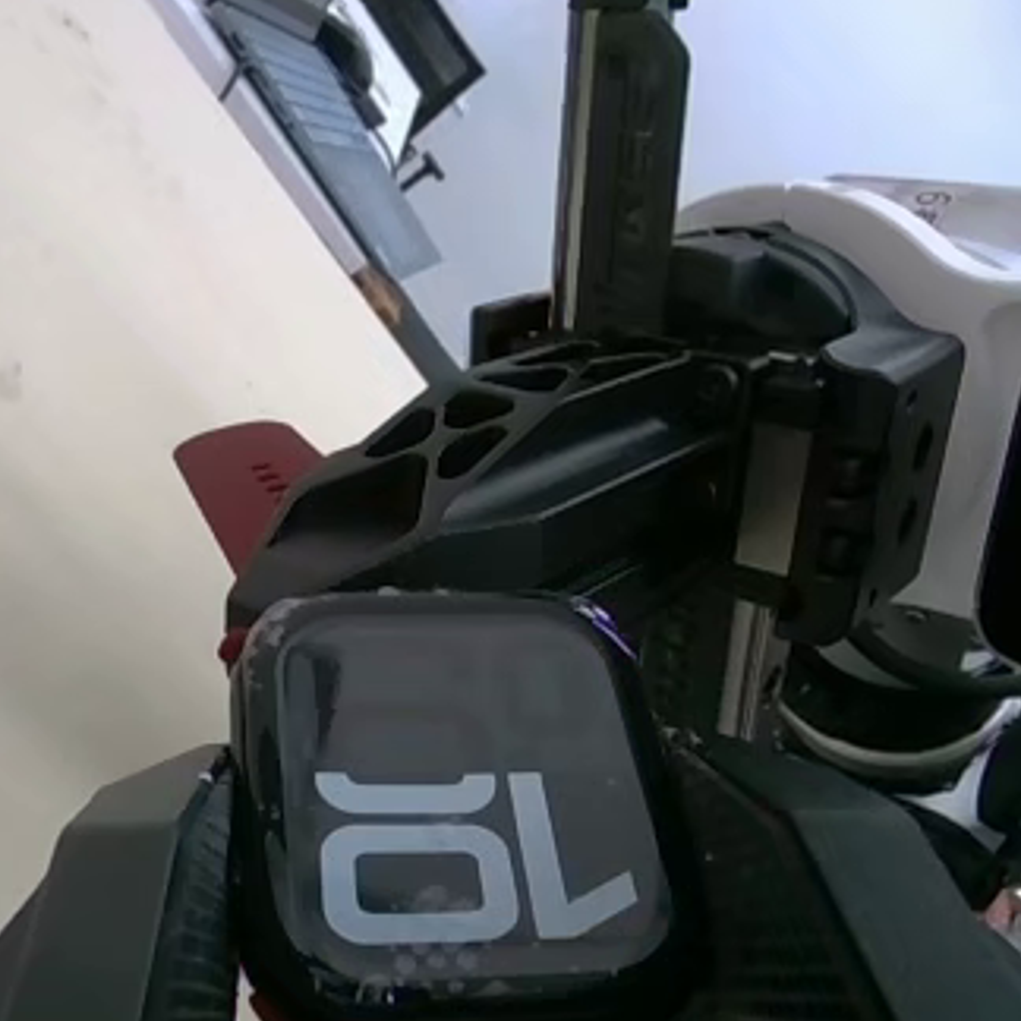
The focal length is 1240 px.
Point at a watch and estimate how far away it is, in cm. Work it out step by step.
Location: (467, 896)
Endpoints: (256, 1003), (691, 1003)
Size in the image = 691 - 256 = 435 px
Physical size ≈ 3.0 cm
Depth = focal length * physical size / size in the image = 1240 * 3.0 / 435 = 8.6 cm
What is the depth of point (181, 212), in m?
0.461
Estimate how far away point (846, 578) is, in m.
0.151
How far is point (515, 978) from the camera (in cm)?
8.3
